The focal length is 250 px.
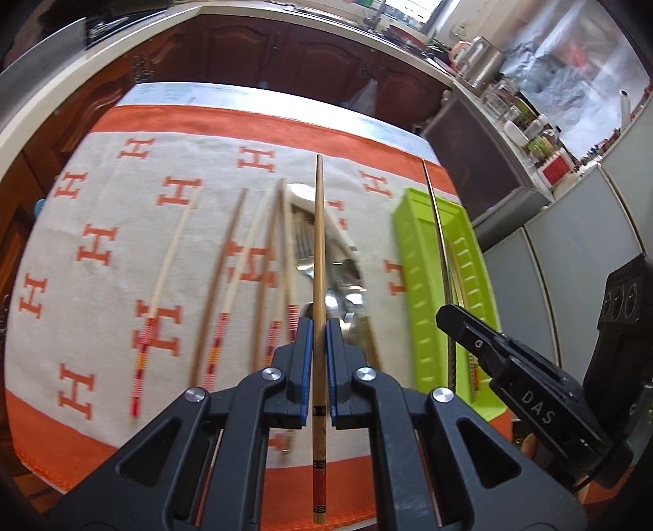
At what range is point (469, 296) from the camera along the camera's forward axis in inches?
11.80

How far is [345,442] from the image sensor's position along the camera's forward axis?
0.184m

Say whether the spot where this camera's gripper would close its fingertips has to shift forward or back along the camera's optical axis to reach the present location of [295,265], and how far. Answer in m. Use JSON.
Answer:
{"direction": "forward", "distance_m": 0.122}

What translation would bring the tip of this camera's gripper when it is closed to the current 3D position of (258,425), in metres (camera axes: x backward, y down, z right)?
(0.073, 0.012, -0.017)

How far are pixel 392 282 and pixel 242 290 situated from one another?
16.7 centimetres

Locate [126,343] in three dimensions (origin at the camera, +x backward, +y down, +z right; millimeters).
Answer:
(-160, 76, -168)

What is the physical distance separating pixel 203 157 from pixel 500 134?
85.5 centimetres

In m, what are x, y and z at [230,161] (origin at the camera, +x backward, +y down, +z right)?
(-0.288, -0.121, -0.113)

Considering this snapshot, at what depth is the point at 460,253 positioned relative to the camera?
32.9cm

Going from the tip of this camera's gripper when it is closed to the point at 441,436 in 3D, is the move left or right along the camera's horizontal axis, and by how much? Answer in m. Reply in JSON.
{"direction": "right", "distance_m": 0.033}

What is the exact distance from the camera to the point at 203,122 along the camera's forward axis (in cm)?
30.6

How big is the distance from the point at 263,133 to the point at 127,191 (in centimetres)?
20.5

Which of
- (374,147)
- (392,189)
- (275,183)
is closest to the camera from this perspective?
(275,183)

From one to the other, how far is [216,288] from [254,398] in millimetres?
165

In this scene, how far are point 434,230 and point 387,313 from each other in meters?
0.169

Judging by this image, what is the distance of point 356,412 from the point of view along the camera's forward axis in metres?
0.068

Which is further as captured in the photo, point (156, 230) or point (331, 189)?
point (331, 189)

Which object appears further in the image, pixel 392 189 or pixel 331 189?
pixel 392 189

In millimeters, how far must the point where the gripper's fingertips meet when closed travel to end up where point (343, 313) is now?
97

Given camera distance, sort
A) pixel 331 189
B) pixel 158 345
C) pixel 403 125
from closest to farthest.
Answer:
pixel 158 345 → pixel 331 189 → pixel 403 125

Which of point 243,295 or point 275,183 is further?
point 275,183

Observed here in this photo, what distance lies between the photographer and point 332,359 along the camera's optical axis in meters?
0.091

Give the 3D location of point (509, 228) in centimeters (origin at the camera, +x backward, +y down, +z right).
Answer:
(-66.4, -9.3, 63.9)

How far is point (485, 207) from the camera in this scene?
690 millimetres

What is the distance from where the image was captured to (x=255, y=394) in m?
0.069

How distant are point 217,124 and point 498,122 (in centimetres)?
99.4

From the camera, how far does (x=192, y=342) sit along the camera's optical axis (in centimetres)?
18.5
